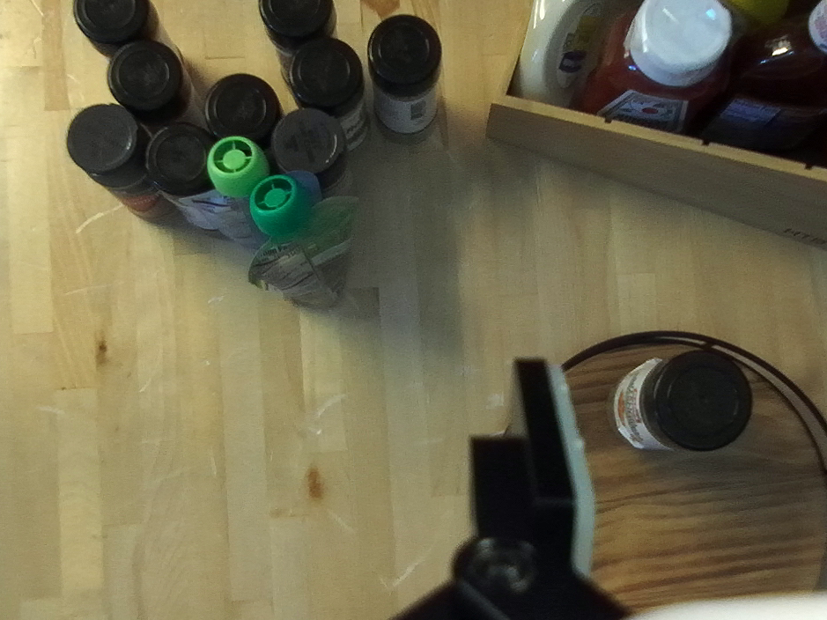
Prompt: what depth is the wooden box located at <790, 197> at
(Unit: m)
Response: Approximately 0.589 m.

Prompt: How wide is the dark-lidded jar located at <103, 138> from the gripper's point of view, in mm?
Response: Approximately 38 mm.

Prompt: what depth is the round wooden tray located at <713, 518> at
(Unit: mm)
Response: Approximately 620 mm.

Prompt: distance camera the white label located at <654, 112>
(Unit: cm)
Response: Approximately 57.7 cm.

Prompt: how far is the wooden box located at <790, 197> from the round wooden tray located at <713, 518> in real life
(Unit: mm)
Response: Approximately 214 mm.

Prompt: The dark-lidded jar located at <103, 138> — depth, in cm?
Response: Approximately 53.8 cm.

